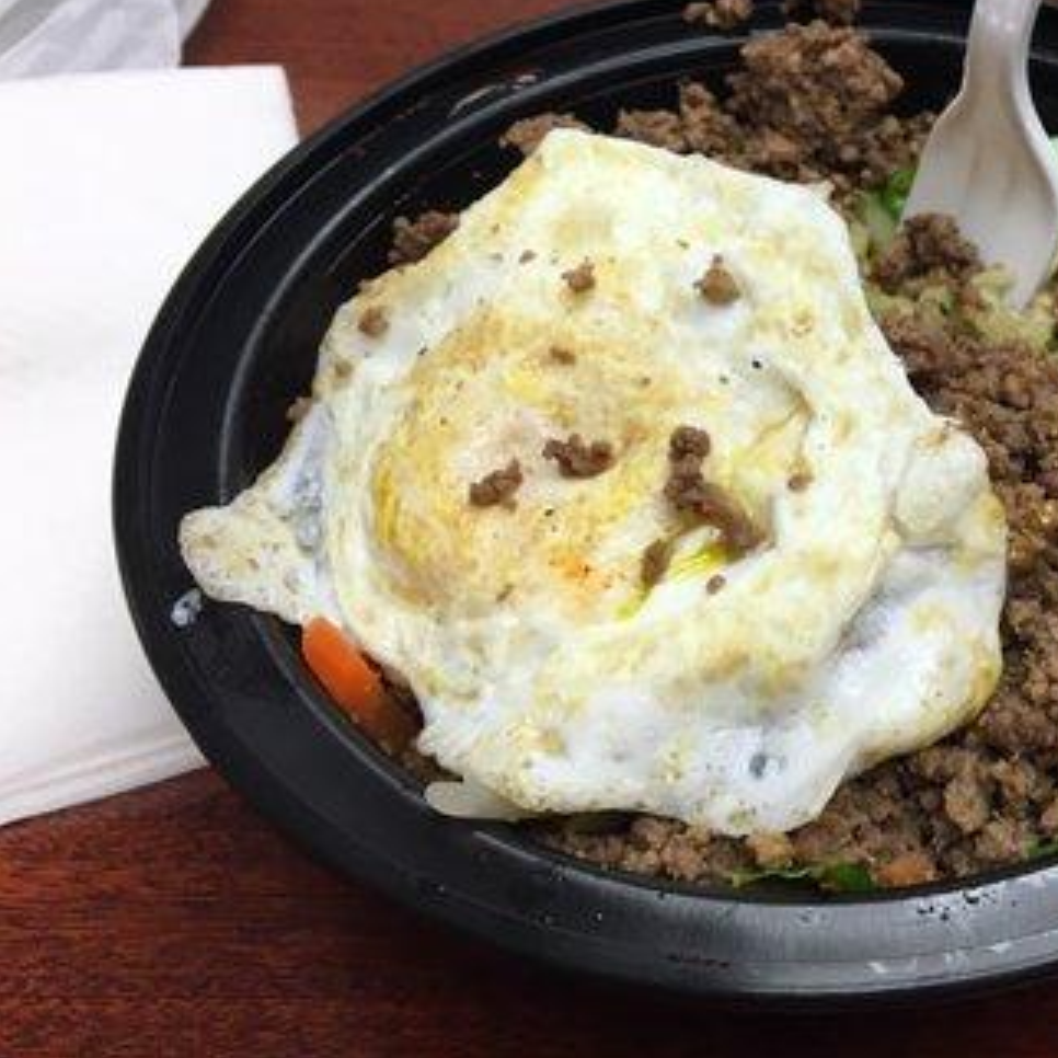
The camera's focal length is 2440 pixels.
> Edge to edge, how wide is the fried egg at (609, 550)?
roughly 113 mm
